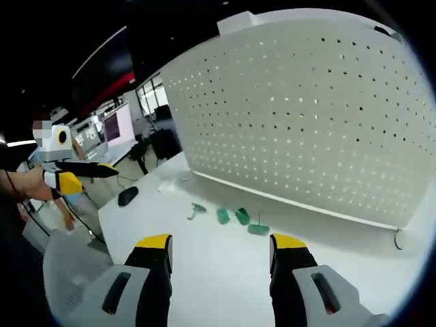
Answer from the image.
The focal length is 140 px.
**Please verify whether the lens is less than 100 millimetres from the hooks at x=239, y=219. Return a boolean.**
False

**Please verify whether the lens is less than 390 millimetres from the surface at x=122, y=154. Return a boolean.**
False

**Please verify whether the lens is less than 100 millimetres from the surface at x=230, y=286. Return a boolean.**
False

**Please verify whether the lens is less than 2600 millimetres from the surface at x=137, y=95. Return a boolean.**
False

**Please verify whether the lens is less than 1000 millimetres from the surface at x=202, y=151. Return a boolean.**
True

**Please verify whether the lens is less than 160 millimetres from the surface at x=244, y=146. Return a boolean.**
False

